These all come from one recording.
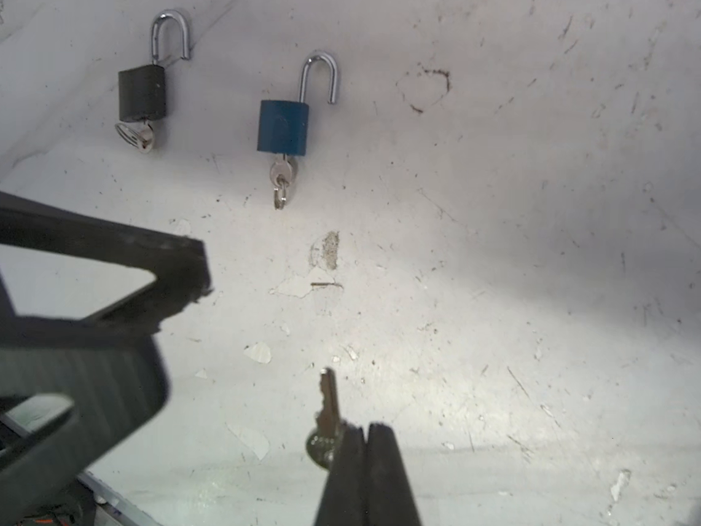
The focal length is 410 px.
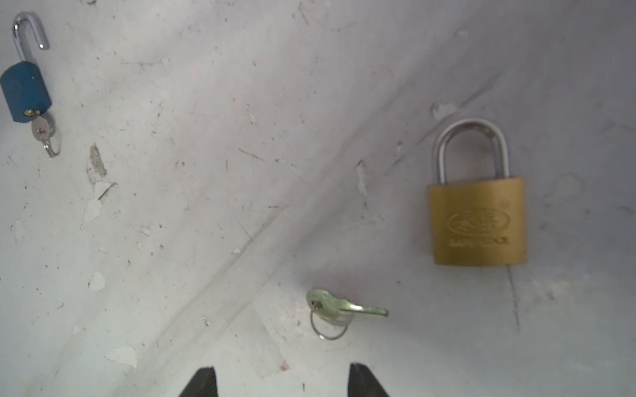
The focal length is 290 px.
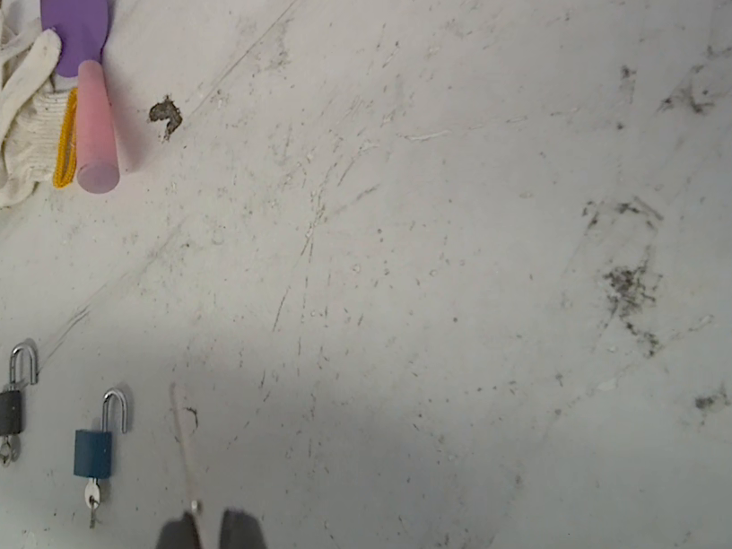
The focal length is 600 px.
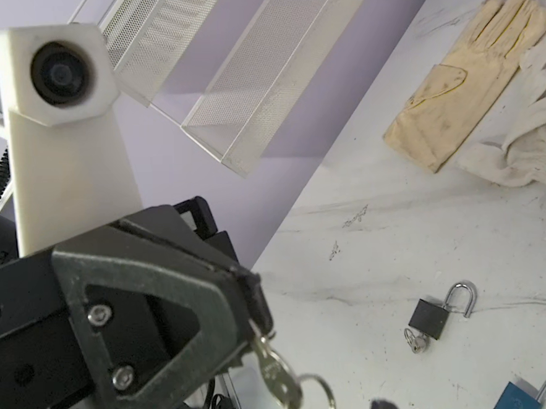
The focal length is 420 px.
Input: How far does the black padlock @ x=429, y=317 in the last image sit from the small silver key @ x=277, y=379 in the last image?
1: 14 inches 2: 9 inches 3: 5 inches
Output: 1
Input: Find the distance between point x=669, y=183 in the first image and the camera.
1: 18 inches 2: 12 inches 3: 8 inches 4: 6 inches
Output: 4
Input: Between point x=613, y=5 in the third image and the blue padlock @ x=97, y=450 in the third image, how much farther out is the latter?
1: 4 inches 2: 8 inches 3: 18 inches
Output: 1
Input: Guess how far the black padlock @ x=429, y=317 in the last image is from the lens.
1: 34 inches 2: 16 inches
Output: 2
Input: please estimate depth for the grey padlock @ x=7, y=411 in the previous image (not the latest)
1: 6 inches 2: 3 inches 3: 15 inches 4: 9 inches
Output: 3
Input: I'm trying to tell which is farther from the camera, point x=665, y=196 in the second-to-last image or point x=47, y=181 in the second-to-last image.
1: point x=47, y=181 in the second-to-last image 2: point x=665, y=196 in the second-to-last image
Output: 1
